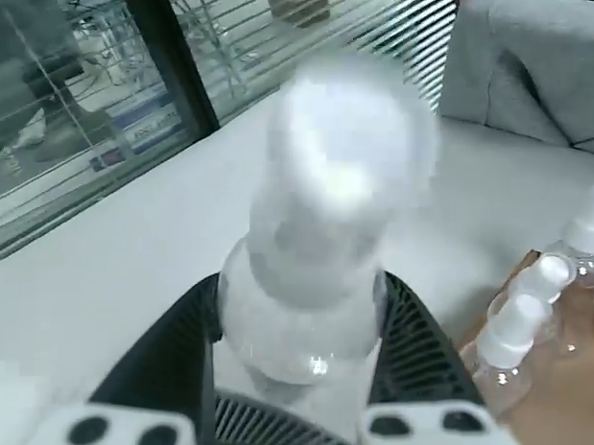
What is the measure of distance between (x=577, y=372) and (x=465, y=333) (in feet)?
0.261

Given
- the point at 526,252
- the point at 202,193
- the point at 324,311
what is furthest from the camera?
the point at 202,193

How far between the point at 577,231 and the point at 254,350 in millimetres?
235

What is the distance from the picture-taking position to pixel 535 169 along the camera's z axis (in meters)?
0.469

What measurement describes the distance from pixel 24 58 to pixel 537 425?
2.192ft

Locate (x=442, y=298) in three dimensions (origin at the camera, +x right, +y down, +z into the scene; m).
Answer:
(0.129, 0.068, 0.382)

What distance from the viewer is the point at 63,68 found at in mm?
586

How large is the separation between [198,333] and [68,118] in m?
0.626

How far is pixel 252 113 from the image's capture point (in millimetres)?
720

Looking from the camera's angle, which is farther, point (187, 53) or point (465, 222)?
point (187, 53)

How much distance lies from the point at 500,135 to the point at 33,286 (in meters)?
0.593

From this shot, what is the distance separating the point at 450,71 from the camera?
1.650 feet

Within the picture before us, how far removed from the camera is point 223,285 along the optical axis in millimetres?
127

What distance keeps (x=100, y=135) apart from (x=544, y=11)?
59.8 centimetres

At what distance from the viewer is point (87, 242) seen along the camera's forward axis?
1.862 ft

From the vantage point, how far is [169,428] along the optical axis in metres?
0.073

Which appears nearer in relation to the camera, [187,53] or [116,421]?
[116,421]

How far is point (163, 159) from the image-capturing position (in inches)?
28.32

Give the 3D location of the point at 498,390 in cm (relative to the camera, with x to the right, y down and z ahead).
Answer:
(11.1, 9.3, 23.7)

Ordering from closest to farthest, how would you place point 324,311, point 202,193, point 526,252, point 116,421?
point 116,421 < point 324,311 < point 526,252 < point 202,193

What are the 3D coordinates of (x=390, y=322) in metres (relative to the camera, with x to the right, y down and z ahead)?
(0.025, 0.027, 0.114)

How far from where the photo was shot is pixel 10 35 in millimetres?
531

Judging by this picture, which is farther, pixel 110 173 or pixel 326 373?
pixel 110 173
